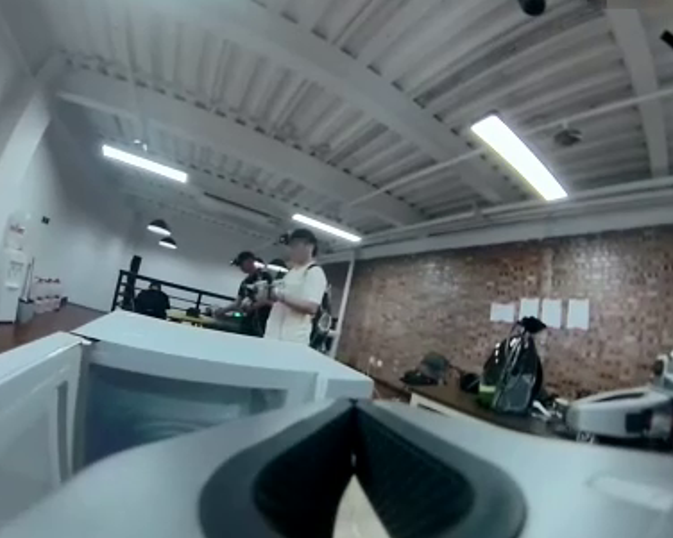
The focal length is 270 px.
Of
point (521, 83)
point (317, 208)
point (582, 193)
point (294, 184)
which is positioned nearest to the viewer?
point (521, 83)

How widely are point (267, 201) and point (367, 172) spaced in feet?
6.937

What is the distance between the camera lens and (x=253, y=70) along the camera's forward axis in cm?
194.9

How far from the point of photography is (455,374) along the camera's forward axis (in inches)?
120.47

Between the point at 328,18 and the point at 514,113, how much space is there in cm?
161.0

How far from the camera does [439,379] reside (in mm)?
3173

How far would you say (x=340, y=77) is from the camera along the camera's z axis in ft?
5.299

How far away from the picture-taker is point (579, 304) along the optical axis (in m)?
2.090

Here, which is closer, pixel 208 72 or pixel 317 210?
pixel 208 72

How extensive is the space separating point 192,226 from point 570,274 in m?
5.665

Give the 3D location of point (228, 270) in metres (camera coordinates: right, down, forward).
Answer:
(-2.034, 0.033, 4.870)

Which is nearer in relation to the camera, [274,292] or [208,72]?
[274,292]

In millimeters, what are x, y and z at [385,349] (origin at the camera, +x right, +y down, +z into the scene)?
(792, 1305, 4205)

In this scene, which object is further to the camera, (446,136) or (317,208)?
(317,208)

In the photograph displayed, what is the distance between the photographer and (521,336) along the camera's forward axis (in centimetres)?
119.4

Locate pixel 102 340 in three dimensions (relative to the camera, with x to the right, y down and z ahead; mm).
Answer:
(-280, 86, 260)

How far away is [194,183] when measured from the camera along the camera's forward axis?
13.471 feet

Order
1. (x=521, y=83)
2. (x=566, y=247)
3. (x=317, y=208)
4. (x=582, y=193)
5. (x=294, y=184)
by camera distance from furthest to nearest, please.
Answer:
(x=317, y=208) → (x=294, y=184) → (x=566, y=247) → (x=582, y=193) → (x=521, y=83)

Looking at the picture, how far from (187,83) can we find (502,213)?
3.579m

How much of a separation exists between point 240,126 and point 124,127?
1.915 meters

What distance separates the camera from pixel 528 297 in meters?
2.567

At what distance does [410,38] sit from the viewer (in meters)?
1.430

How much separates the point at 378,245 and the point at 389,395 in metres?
2.696
